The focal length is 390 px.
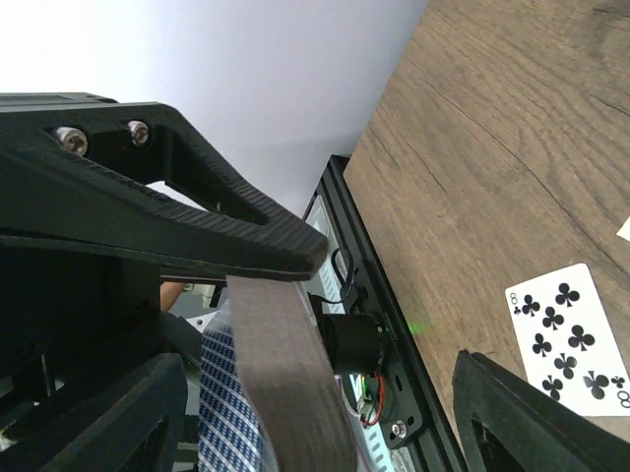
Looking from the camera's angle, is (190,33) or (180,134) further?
(190,33)

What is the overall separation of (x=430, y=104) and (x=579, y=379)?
10.83 inches

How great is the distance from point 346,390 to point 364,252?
0.175 m

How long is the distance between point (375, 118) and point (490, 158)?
21.1cm

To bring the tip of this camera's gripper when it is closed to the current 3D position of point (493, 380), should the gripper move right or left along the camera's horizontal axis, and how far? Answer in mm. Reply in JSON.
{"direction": "right", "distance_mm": 33}

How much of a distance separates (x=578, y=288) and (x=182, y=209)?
0.806 ft

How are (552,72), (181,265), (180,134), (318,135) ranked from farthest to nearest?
(318,135)
(552,72)
(180,134)
(181,265)

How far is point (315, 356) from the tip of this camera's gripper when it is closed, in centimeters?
3.5

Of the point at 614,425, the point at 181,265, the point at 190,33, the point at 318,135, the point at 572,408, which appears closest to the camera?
the point at 181,265

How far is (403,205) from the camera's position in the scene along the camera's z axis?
414 mm

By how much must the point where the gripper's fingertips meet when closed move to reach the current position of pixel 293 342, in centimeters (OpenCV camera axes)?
(-0.5, -1.6, -3.0)

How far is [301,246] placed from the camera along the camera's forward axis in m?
0.085

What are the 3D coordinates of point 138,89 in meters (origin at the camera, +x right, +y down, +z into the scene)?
(-0.217, -0.181, 0.473)

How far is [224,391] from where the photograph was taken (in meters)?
0.098

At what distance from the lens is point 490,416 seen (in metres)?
0.075

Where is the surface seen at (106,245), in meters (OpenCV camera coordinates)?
(-0.043, 0.002, 0.080)

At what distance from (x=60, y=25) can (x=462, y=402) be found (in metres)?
0.516

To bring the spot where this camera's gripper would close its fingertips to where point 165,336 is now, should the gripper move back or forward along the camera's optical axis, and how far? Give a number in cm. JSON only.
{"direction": "forward", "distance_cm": 5.6}

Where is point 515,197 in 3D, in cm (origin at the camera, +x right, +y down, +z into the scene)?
(15.0, -2.9, 28.3)

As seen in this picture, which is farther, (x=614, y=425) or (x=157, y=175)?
(x=614, y=425)

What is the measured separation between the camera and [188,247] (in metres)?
0.081

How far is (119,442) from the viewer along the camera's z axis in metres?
0.064

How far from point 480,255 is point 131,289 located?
0.261m

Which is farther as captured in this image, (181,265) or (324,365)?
(181,265)

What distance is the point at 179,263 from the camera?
0.082 metres

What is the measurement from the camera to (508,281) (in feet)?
0.924

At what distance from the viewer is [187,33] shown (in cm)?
44.1
